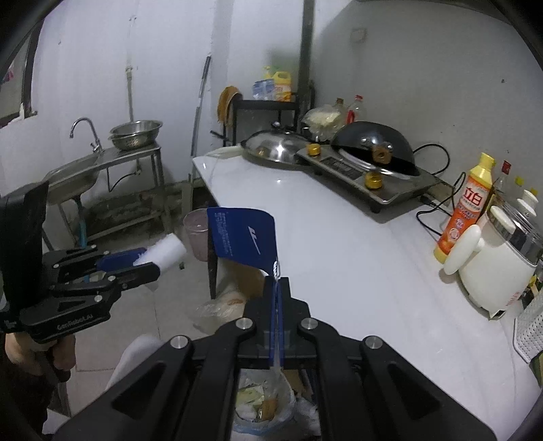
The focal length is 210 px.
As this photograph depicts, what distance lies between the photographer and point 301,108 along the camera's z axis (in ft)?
3.299

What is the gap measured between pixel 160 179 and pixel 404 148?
3.258 feet

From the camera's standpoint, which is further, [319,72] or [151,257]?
[319,72]

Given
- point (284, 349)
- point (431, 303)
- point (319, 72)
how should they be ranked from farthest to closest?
point (319, 72), point (431, 303), point (284, 349)

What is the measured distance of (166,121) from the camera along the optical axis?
1.179 meters

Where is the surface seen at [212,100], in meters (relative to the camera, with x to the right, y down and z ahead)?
(-0.429, -0.874, 1.205)

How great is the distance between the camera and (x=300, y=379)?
1.390ft

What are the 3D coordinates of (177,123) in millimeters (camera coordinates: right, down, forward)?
(-687, -726, 1226)

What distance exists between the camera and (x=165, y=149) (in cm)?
128.7

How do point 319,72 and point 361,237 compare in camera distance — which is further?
point 319,72

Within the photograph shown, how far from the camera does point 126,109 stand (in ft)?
3.203

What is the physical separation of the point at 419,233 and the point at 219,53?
1379mm

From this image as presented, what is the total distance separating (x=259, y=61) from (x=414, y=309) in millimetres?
1264

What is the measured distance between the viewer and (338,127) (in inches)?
28.53

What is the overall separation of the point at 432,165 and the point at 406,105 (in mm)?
255

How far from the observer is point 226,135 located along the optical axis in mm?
1025

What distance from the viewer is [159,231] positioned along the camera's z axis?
1424 mm

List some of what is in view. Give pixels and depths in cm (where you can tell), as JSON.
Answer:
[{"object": "blue tag", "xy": [243, 235], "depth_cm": 15.1}, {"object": "white rice cooker", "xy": [499, 267]}, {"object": "orange bottle", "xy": [465, 210]}, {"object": "foam block", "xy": [166, 253], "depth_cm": 18.0}, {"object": "steel lid", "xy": [271, 145], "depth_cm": 67.3}, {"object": "steel sink stand", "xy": [82, 179]}]
